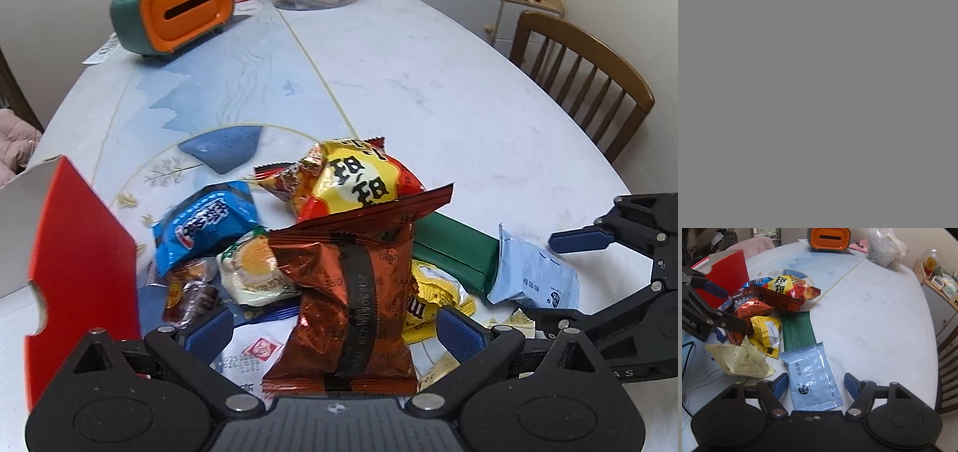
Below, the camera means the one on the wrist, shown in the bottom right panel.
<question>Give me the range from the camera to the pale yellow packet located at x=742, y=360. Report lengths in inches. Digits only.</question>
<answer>4.7</answer>
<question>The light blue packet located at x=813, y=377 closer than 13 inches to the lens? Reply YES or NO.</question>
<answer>YES</answer>
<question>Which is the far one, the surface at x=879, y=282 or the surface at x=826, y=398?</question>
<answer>surface at x=879, y=282</answer>
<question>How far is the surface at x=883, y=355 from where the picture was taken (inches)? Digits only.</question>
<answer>7.6</answer>
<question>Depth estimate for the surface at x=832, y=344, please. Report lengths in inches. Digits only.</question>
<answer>7.8</answer>
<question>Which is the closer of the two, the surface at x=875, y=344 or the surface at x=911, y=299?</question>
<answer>surface at x=875, y=344</answer>
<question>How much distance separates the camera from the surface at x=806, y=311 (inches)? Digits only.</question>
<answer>8.7</answer>
